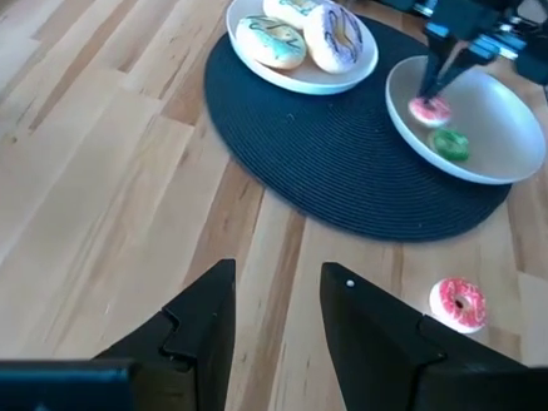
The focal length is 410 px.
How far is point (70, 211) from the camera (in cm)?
34.2
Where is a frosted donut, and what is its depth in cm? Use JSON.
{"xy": [331, 31], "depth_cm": 47.7}
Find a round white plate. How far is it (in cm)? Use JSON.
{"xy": [306, 80], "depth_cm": 48.1}
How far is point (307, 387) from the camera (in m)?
0.31
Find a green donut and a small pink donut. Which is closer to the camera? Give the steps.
Green donut: pixel (449, 143), depth ~ 45.5 cm
Small pink donut: pixel (457, 302), depth ~ 35.2 cm
Depths: 35.2 < 45.5
Closer to the camera: small pink donut
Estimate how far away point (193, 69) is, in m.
0.47
